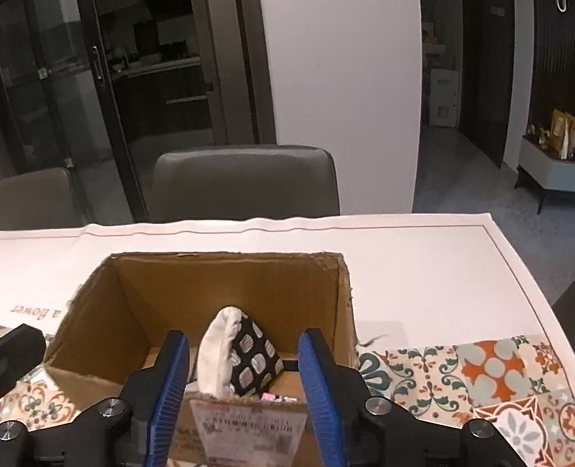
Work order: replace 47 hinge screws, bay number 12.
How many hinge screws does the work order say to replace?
47 hinge screws
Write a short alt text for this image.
A robot gripper reaches toward an open container on a dining table, with chairs and glass doors behind it.
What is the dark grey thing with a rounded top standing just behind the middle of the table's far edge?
The back of a chair
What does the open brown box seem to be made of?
Cardboard
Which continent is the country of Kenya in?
Kenya is in Africa.
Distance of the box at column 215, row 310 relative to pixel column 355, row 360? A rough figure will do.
Just about 18 cm.
